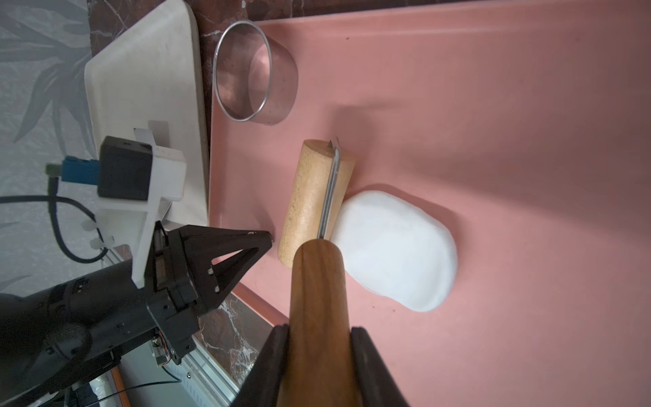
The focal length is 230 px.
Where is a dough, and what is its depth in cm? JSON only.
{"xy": [396, 246], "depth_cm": 16.9}
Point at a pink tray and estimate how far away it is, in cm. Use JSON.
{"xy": [487, 103], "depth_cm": 13.2}
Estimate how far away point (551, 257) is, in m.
0.127
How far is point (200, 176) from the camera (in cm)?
30.2
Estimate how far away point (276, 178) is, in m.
0.229
